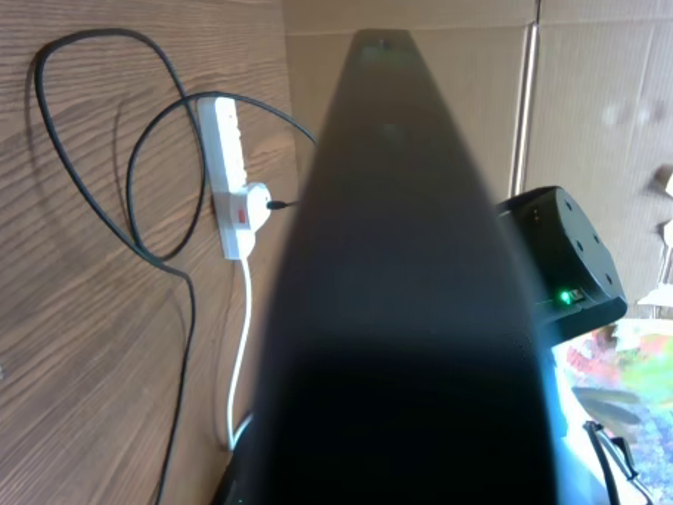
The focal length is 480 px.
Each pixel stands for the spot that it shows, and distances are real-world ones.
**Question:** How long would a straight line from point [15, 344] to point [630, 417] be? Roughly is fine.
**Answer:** 1256 mm

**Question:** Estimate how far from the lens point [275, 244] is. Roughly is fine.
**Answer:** 842 mm

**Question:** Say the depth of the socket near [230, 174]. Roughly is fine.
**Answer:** 580 mm

